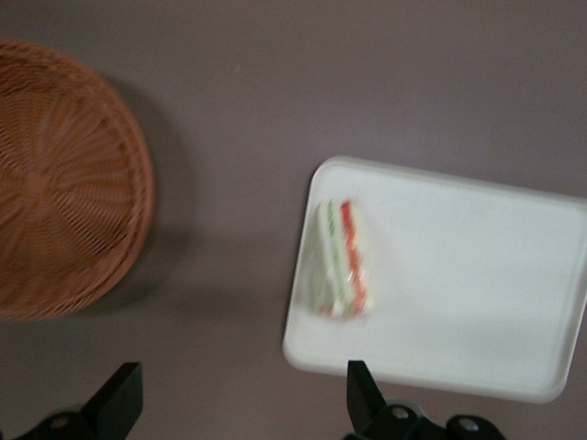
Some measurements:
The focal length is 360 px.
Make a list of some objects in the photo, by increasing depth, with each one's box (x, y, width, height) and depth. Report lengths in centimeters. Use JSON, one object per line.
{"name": "brown wicker basket", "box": [0, 40, 154, 280], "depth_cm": 41.7}
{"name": "wrapped sandwich", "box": [313, 200, 58, 118], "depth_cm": 42.1}
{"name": "white tray", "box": [283, 158, 304, 244], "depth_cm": 45.6}

